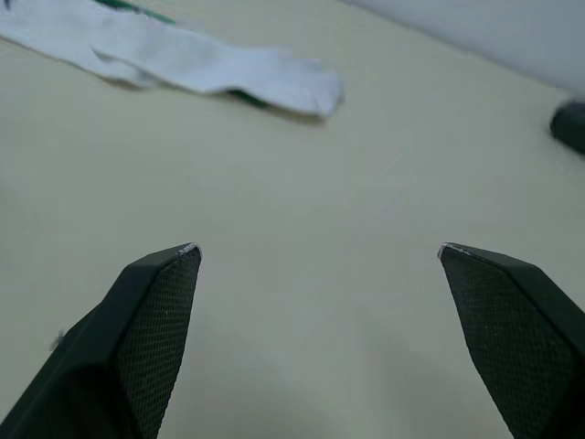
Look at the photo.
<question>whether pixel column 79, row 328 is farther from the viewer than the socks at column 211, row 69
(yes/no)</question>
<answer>no</answer>
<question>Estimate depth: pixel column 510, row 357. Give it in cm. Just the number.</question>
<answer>7.1</answer>
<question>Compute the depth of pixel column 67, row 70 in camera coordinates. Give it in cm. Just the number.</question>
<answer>29.4</answer>
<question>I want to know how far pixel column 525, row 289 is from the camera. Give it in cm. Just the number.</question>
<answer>6.8</answer>
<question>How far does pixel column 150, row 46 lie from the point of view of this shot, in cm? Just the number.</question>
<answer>32.0</answer>
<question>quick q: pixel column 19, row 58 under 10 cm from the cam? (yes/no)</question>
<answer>no</answer>
